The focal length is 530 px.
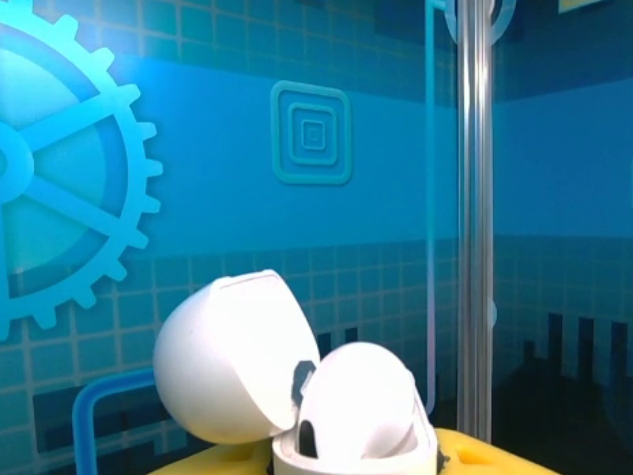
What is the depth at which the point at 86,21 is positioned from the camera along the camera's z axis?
48.9 centimetres

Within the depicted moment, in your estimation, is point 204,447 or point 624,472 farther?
point 624,472

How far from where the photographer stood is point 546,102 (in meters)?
0.700

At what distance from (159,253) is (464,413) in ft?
1.738

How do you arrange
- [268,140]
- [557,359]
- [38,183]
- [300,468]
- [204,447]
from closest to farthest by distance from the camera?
[300,468] < [38,183] < [204,447] < [268,140] < [557,359]

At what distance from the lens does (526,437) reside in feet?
2.434

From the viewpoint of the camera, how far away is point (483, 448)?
0.076 metres

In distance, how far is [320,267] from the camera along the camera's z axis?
25.31 inches

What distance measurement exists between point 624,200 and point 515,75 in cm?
23.5

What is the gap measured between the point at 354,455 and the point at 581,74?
2.369 feet

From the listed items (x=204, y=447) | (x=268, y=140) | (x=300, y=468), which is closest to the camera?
(x=300, y=468)

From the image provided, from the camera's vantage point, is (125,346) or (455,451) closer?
(455,451)

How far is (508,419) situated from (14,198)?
693 mm

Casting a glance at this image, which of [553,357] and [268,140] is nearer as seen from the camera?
[268,140]

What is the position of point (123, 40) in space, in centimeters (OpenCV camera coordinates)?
(-17.7, -18.1, 50.8)

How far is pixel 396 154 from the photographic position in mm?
713

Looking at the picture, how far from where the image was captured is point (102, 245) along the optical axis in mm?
498

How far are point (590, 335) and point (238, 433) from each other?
0.709 meters

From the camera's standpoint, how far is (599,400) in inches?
25.72

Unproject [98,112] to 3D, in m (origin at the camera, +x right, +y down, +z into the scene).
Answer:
(-0.196, -0.112, 0.496)

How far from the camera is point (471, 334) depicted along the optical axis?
0.785m

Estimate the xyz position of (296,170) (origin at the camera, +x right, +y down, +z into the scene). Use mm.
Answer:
(-23, -76, 620)

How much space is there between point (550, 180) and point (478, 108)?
0.151m
